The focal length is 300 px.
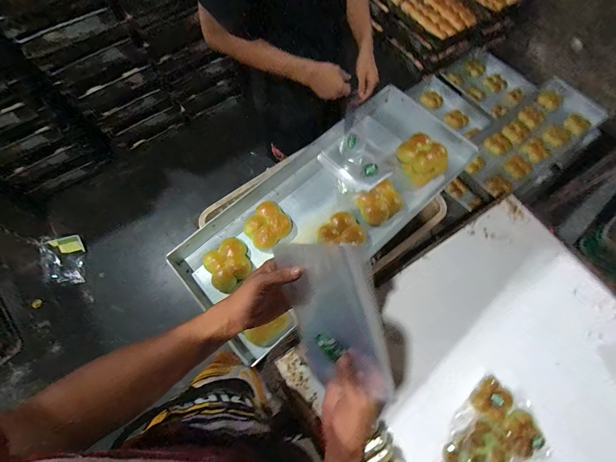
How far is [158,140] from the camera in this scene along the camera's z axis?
5.500ft

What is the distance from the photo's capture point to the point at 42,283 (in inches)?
53.70

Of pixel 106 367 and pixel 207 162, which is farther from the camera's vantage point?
pixel 207 162

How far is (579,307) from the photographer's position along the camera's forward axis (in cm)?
110.1

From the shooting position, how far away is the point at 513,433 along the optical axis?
92.9cm

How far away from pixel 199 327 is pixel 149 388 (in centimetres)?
9.0

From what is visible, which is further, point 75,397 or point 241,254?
point 241,254

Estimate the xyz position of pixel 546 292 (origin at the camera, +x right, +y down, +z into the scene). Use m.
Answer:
(0.906, 0.234, 1.143)

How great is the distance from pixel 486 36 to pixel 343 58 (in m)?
1.26

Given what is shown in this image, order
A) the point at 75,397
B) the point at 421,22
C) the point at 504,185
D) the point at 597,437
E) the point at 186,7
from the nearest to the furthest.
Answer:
the point at 75,397 < the point at 597,437 < the point at 186,7 < the point at 504,185 < the point at 421,22

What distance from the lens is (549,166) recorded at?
1430mm

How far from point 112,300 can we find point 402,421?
136.0 centimetres

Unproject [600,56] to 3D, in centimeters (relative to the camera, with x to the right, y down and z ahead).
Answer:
(164.2, -97.7, 168.7)

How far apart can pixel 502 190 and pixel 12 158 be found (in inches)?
87.89

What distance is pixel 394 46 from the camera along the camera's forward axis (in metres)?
1.80

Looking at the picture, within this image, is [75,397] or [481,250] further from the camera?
[481,250]

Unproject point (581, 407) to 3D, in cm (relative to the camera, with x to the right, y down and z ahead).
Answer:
(95.1, 61.4, 104.5)

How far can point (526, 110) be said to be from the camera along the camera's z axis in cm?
155.6

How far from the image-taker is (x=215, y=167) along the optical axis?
5.619ft

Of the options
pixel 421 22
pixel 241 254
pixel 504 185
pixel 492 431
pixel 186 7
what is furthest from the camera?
pixel 421 22

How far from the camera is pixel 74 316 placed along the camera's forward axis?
4.528 ft

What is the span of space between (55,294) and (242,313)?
4.755 ft

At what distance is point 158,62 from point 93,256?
96.9 cm
